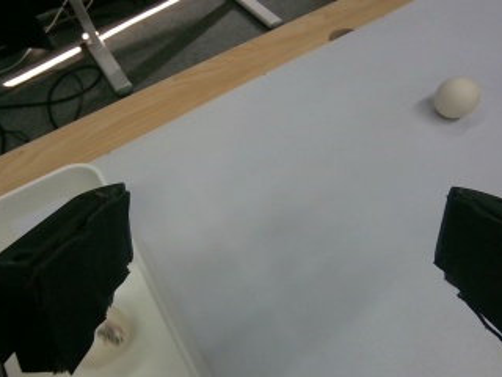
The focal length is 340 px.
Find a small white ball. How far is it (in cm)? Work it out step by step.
Location: (457, 96)
Edge pixels: (456, 77), (456, 118)
Size in pixels = 118 − 77 = 41 px
Real size ≈ 3.9 cm
Distance from the camera = focal length × real size / size in pixels = 340 × 3.9 / 41 = 32.3 cm
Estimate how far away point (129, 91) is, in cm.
138.7
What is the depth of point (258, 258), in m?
0.277
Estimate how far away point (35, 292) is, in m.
0.059
